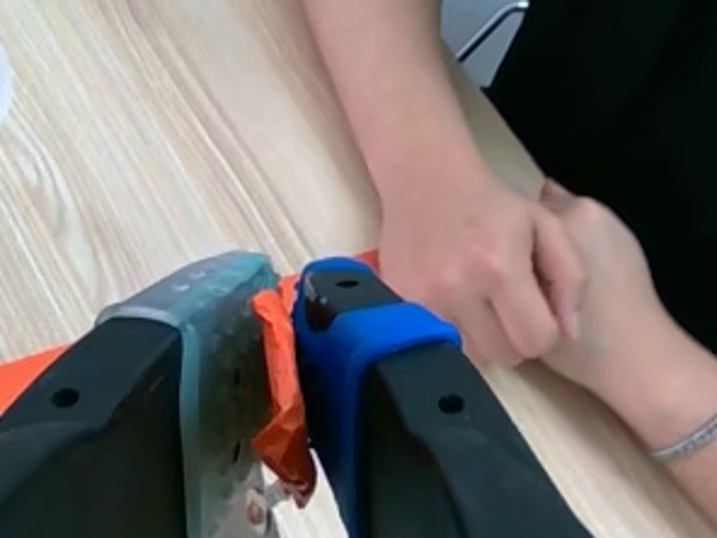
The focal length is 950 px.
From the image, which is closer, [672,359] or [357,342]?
[357,342]

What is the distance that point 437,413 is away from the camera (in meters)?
0.089

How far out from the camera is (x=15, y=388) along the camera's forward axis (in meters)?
0.386

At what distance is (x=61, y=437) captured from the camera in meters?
0.081

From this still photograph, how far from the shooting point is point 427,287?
0.464 metres

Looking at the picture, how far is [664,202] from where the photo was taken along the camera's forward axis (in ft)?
1.949

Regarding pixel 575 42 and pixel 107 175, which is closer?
pixel 107 175

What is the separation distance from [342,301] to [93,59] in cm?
42.7

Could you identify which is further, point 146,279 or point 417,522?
point 146,279

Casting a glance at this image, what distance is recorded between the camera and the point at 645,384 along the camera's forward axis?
485mm

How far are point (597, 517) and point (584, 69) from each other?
282mm

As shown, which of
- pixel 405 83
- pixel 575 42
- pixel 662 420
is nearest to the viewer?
pixel 662 420

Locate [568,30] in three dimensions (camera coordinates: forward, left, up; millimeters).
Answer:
(604, -134, 153)

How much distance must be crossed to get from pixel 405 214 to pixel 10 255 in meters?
0.195

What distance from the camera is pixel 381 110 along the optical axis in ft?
1.717

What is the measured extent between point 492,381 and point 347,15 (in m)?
0.225

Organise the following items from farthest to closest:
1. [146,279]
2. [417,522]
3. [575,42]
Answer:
[575,42], [146,279], [417,522]

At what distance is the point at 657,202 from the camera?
59.9 cm

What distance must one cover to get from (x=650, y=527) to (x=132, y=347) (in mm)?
450

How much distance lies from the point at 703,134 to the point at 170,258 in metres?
0.322

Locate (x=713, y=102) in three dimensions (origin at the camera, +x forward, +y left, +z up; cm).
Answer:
(54.9, -20.7, 9.7)

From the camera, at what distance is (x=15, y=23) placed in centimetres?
49.1

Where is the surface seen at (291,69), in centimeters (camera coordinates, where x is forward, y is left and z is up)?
(56.5, 3.9, 11.8)
